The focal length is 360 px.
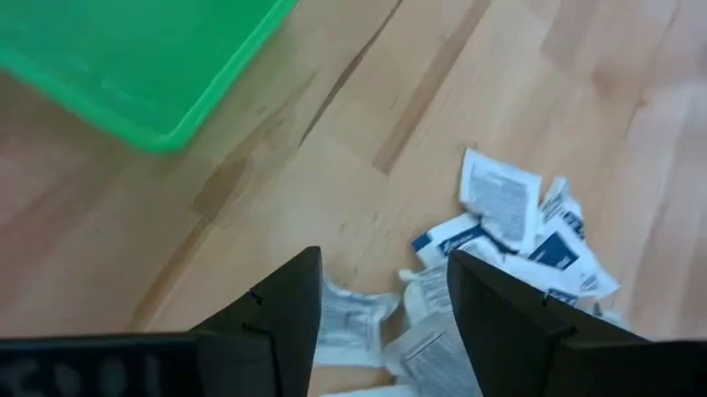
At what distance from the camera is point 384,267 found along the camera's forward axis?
0.481 ft

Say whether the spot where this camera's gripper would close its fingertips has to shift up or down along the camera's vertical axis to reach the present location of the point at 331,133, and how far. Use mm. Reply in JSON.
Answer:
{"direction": "up", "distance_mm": 47}

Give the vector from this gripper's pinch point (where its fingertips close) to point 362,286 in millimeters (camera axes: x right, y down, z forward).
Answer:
(-8, 14, 34)

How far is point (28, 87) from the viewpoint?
0.370ft

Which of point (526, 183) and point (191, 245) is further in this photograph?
point (526, 183)

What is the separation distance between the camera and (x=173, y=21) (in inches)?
5.04

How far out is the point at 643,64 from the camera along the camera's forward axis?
0.719ft

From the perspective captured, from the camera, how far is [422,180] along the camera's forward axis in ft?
0.515

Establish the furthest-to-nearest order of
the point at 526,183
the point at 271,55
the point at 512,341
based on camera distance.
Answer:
the point at 526,183 → the point at 271,55 → the point at 512,341

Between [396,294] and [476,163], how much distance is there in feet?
0.237

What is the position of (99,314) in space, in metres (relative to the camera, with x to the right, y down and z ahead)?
(-0.083, 0.036, 0.114)

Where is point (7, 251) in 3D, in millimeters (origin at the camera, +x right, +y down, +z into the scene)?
(-107, 15, 108)

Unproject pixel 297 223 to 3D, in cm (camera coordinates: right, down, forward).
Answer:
(-2.3, 0.8, 13.8)

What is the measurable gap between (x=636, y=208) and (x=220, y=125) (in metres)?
0.225

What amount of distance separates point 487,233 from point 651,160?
0.450 ft

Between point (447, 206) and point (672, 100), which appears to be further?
point (672, 100)

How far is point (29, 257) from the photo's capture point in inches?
4.32

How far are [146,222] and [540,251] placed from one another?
0.527ft

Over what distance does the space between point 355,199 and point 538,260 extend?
88mm

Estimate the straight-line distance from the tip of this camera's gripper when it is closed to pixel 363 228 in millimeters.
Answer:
38

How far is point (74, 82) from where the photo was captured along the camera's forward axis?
0.114m

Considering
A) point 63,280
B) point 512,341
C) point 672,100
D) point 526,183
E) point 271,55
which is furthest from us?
point 672,100

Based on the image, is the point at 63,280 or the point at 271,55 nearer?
the point at 63,280

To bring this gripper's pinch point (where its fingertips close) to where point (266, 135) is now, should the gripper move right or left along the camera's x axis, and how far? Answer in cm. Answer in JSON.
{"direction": "left", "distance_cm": 4.5}

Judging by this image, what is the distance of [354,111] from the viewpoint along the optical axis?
150mm

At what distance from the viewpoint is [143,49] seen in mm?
123

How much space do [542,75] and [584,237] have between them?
0.087 meters
